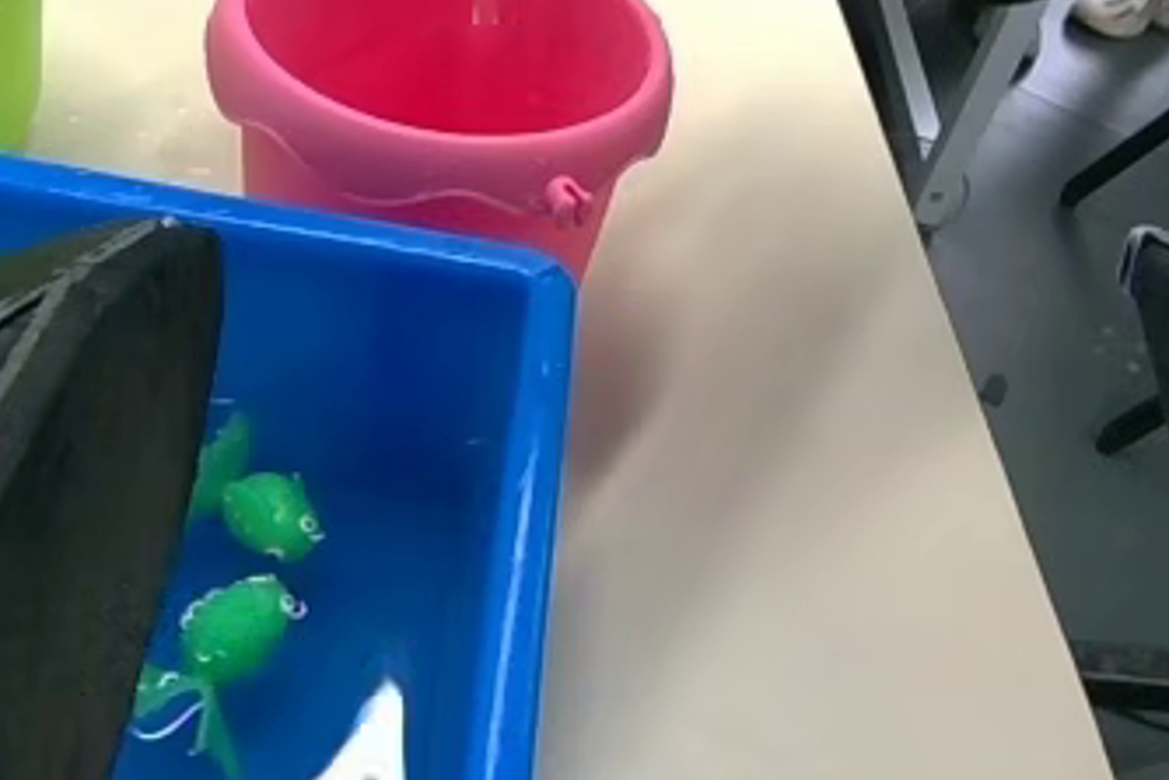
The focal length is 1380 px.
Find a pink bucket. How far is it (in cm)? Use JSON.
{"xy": [372, 43], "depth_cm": 35.6}
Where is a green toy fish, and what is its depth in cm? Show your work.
Position in the image: (264, 508)
Edge pixels: (252, 478), (289, 561)
Size in the image = sqrt((289 - 252)**2 + (561 - 478)**2) = 91 px
Physical size ~ 1.8 cm
Distance from the camera = focal length * physical size / size in the image = 1380 * 1.8 / 91 = 27.3 cm
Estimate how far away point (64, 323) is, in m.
0.07
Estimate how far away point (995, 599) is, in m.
0.34
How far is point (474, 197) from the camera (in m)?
0.29
